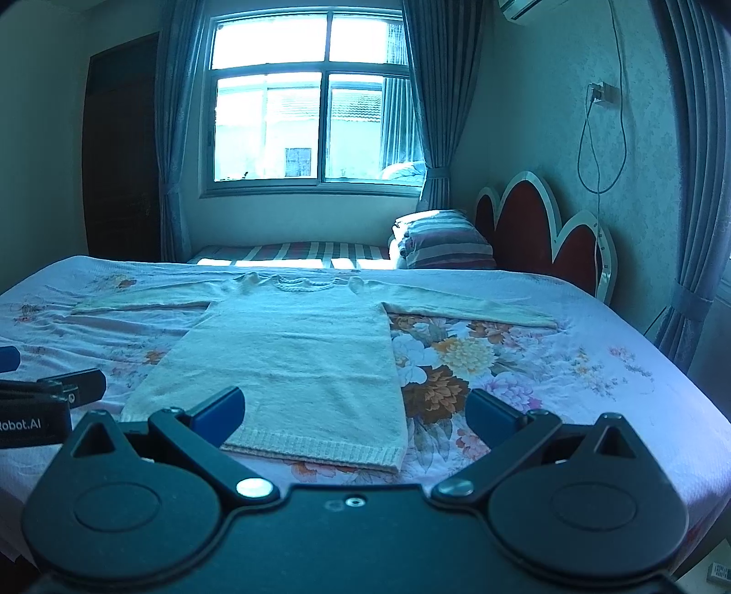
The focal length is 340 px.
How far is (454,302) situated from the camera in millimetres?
735

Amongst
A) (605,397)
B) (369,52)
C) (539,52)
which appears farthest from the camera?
(369,52)

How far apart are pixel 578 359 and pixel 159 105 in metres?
2.642

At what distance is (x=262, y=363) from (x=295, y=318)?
0.535 ft

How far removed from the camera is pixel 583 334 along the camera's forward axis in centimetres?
62.4

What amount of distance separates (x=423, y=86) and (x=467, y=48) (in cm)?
47.9

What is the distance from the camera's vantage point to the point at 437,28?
5.530 feet

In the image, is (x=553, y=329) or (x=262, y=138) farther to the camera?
(x=262, y=138)

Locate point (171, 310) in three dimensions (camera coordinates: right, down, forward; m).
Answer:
(-0.415, -0.004, 0.674)

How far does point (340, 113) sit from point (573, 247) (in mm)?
1788

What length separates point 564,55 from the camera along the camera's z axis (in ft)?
3.408

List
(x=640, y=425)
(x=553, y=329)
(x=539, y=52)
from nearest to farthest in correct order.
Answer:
(x=640, y=425)
(x=553, y=329)
(x=539, y=52)

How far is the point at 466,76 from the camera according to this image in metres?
1.852

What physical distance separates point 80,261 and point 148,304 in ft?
1.724

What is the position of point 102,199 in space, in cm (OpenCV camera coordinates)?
(-209.4, -91.7, 208.7)

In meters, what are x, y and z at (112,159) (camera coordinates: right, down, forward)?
(-1.954, -1.206, 1.976)

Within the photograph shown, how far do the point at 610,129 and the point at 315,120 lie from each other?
1.893 m

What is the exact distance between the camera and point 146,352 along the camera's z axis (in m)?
0.524

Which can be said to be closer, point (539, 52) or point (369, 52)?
point (539, 52)

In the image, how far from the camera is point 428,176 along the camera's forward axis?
7.033 ft

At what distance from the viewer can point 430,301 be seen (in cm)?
74.0

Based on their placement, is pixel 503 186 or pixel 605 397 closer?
pixel 605 397

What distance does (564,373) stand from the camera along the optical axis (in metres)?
0.508
